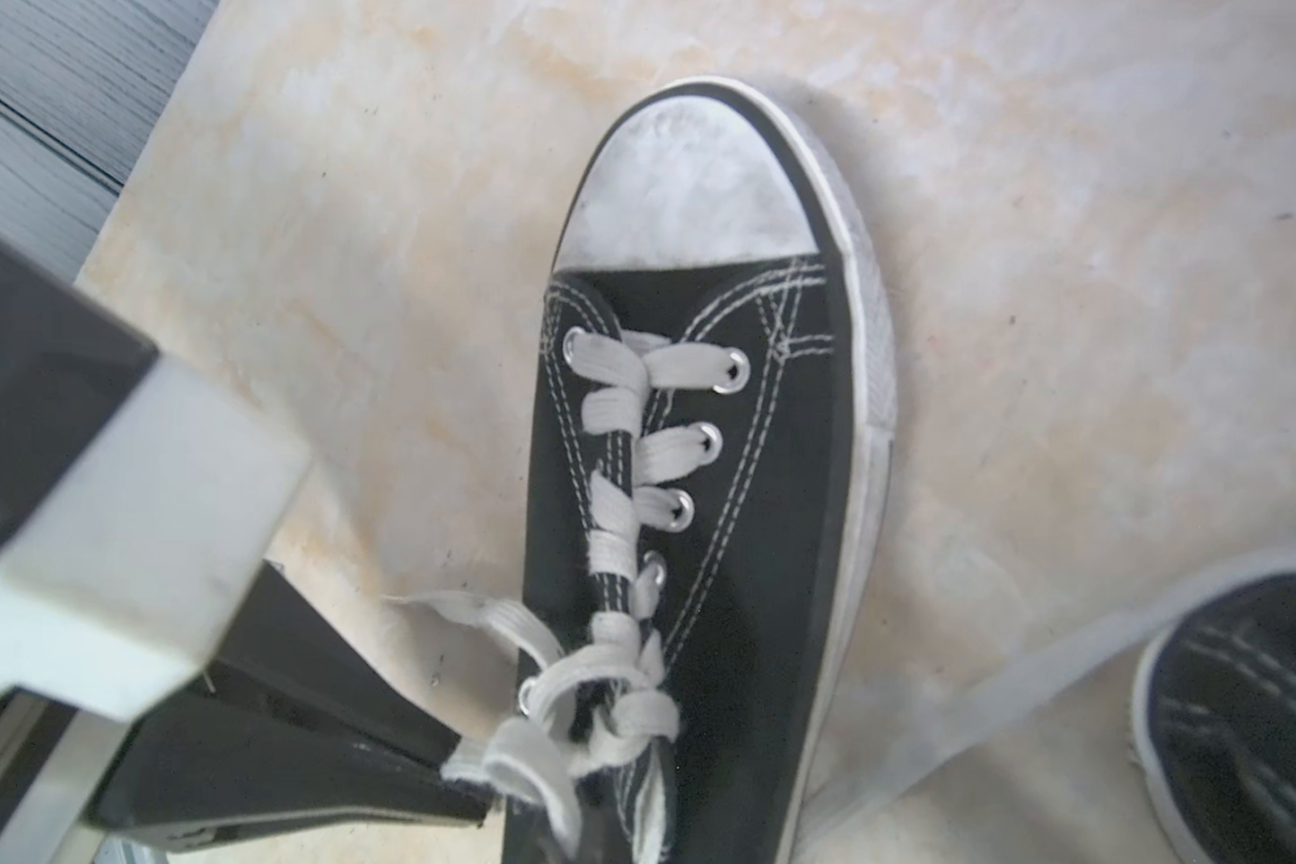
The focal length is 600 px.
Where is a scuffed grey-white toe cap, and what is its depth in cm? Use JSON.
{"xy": [687, 197], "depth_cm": 13.9}
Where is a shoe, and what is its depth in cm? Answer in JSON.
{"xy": [711, 440], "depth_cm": 13.4}
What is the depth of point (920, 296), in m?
0.15
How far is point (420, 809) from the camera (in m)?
0.13
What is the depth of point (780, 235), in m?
0.13
